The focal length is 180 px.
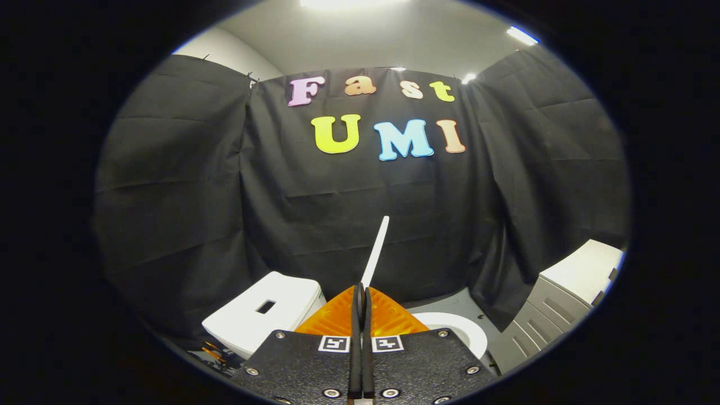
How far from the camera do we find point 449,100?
1114 millimetres

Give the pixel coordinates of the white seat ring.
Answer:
[461, 332]

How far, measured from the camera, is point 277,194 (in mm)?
1049

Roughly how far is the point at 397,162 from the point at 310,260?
2.928 ft

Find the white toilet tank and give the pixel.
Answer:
(248,323)

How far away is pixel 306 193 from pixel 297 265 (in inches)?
20.57

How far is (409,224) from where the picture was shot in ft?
3.65

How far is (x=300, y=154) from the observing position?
42.14 inches

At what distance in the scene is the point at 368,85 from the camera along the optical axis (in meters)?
1.11

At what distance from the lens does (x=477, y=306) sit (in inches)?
34.41

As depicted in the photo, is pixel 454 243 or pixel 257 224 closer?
pixel 257 224

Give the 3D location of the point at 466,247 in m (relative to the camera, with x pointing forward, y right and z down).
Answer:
(1.142, 0.709, 0.306)

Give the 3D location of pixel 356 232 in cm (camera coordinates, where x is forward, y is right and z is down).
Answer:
(110.1, -5.9, 15.6)

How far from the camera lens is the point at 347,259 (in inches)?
43.22

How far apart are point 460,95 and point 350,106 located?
94.2 cm

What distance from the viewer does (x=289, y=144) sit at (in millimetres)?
1057

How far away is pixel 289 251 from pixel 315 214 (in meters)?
0.32

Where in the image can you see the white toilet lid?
(376, 252)

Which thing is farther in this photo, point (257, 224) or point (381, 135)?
point (381, 135)
